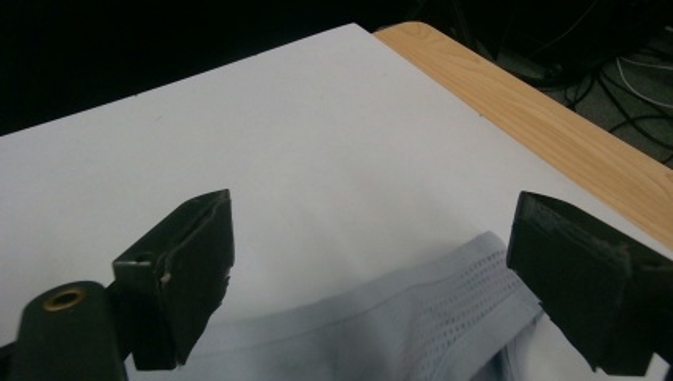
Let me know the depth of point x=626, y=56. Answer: Approx. 145.3 cm
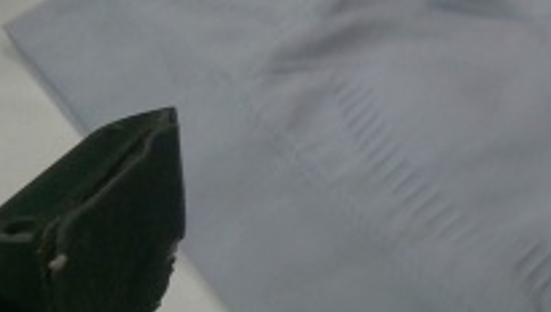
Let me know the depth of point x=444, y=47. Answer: Approx. 26.9 cm
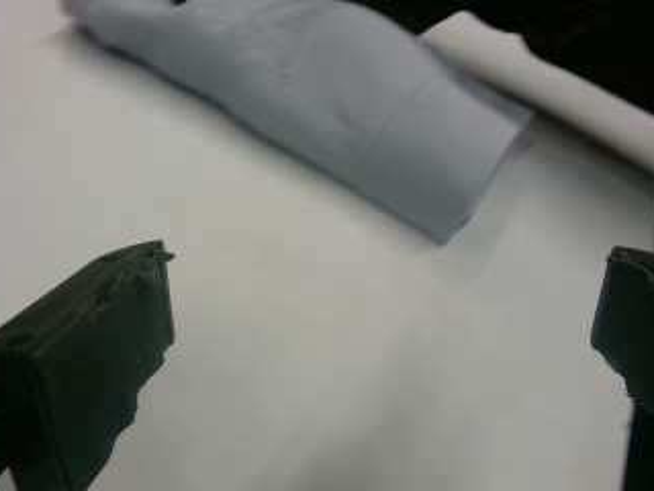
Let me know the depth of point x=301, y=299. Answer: Approx. 18.3 cm
